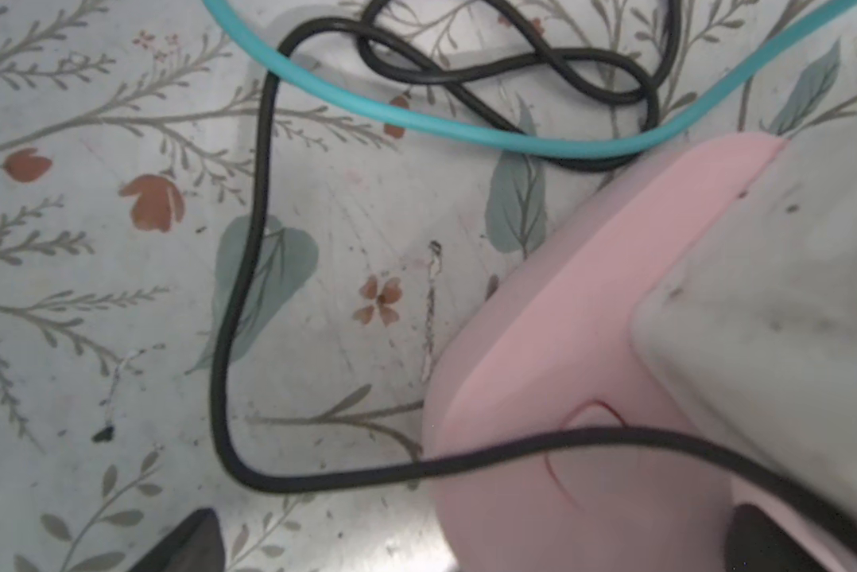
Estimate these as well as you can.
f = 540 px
In the end effector's own frame, reaching the pink socket at pixel column 575, row 458 takes a move of 2cm right, 1cm up and 0cm forward.
